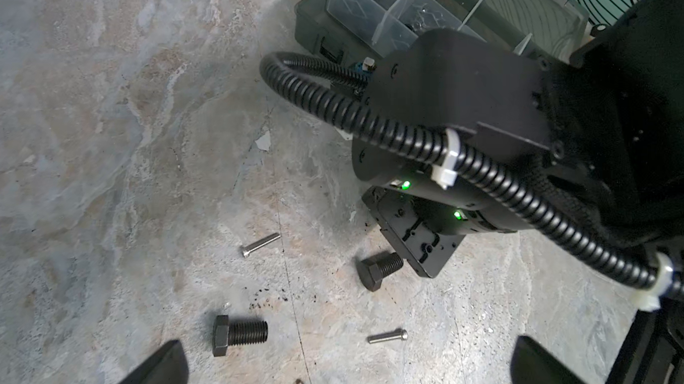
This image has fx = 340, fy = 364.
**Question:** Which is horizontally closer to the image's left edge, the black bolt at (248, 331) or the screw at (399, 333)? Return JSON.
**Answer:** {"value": "the black bolt"}

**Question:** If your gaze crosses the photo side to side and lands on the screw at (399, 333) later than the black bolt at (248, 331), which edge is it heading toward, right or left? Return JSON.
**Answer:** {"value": "right"}

